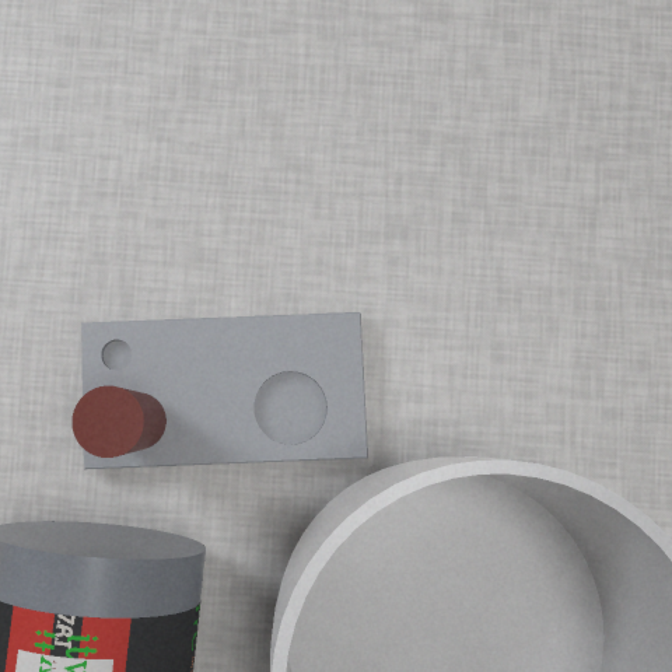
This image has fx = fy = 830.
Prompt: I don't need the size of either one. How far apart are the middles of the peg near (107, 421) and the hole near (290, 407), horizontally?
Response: 5.0 cm.

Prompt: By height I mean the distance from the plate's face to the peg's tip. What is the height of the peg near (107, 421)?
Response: 5.5 cm.

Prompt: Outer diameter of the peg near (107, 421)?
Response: 1.9 cm.

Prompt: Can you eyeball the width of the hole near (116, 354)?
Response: 1.0 cm.

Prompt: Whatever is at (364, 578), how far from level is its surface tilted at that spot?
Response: 0°.

